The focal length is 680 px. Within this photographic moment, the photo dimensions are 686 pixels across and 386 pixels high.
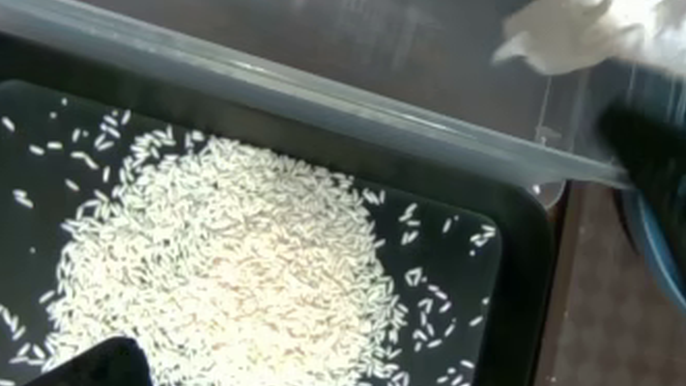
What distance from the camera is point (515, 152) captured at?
0.237m

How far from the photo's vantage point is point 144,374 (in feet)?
0.337

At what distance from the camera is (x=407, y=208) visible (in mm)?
331

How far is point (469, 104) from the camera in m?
0.339

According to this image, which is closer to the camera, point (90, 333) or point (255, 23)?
point (90, 333)

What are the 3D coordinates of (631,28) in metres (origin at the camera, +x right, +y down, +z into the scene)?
(0.086, -0.049, 0.187)

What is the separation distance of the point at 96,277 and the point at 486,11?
0.225 meters

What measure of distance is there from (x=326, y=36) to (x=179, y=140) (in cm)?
8.6

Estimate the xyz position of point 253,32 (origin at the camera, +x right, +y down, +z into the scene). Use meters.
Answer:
(-0.042, -0.078, 0.332)

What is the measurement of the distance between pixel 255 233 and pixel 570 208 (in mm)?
160

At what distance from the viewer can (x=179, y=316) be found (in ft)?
1.026

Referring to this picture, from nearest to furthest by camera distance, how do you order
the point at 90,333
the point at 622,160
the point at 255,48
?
the point at 622,160 → the point at 90,333 → the point at 255,48

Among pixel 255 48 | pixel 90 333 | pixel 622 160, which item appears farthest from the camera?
pixel 255 48

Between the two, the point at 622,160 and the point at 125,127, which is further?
the point at 125,127

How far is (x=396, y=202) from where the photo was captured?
331mm

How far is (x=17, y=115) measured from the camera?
1.036 feet

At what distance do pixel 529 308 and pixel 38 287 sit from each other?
0.710 feet

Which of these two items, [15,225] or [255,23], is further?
[255,23]

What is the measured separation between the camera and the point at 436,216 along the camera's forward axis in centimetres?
33.3

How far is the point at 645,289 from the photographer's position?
343mm

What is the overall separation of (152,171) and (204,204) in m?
0.027

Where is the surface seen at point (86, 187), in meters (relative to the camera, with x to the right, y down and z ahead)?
(-0.110, -0.003, 0.315)

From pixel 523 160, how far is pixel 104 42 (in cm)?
15.8
